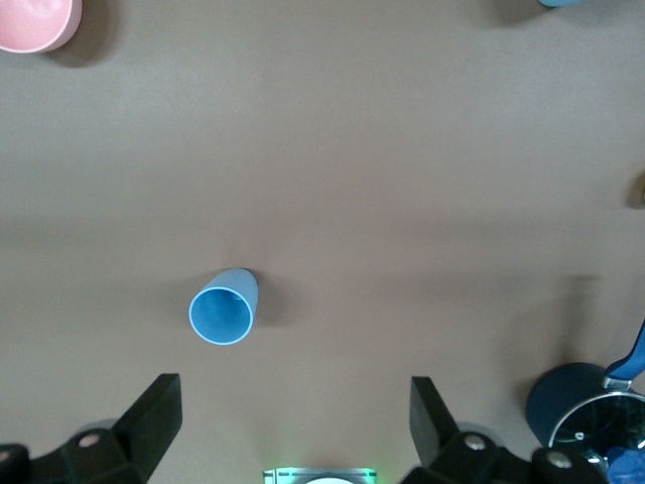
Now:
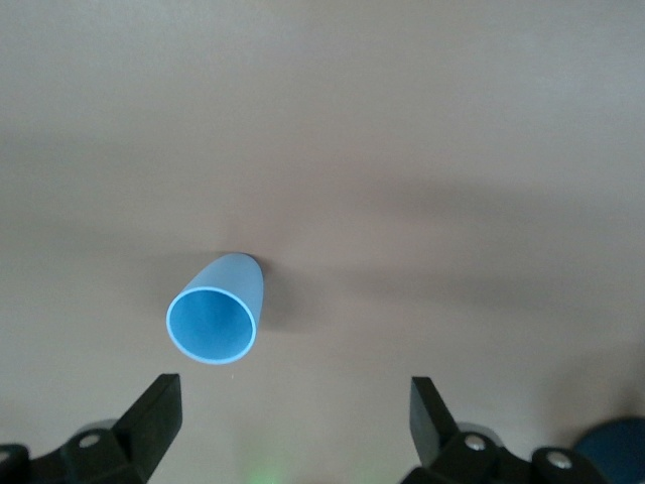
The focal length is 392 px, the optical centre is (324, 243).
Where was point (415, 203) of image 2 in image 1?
[360, 214]
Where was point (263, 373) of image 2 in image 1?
[268, 364]
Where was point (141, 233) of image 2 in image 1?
[165, 263]
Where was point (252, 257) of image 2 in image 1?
[248, 270]
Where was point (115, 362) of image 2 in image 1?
[152, 369]
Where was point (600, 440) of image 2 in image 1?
[545, 384]
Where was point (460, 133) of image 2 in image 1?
[382, 160]
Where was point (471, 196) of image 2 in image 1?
[400, 203]
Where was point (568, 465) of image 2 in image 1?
on the gripper
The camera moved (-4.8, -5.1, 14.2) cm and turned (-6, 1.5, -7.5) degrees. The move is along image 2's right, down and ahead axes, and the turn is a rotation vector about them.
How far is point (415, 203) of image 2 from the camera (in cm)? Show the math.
Same point in image 1: (360, 214)
Lens distortion: small
Corrected for the turn = (360, 214) rotated by (6, -1.5, 7.5) degrees = (356, 177)
Parallax in x = 356 − 415 = -59 px
Pixels from centre = 356 − 324 = 32 px
Depth = (focal length × move right − pixels from centre × move ahead) / parallax = (392 × (-4.8) − 32 × 14.2) / (-59) = (-1881.6 − 454.4) / (-59) = -2336 / (-59) = 39.6 cm
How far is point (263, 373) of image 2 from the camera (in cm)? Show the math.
Same point in image 1: (268, 364)
Lens distortion: small
Corrected for the turn = (268, 364) rotated by (6, -1.5, 7.5) degrees = (247, 312)
Parallax in y = 312 − 373 = -61 px
Pixels from centre = 312 − 243 = 69 px
Depth = (focal length × move down − pixels from centre × move ahead) / parallax = (392 × (-5.1) − 69 × 14.2) / (-61) = (-1999.2 − 979.8) / (-61) = -2979 / (-61) = 48.8 cm
